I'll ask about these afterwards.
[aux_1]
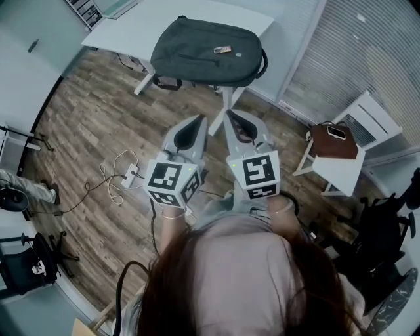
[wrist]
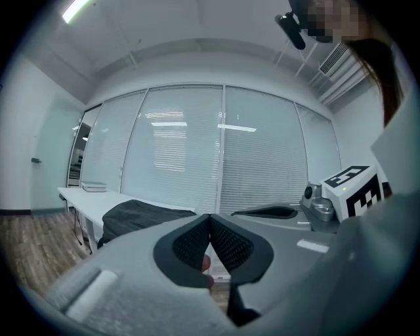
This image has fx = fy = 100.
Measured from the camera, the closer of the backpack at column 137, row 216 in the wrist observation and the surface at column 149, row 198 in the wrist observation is the backpack at column 137, row 216 in the wrist observation.
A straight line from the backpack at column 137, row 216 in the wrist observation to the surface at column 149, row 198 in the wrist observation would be 0.617 metres long.
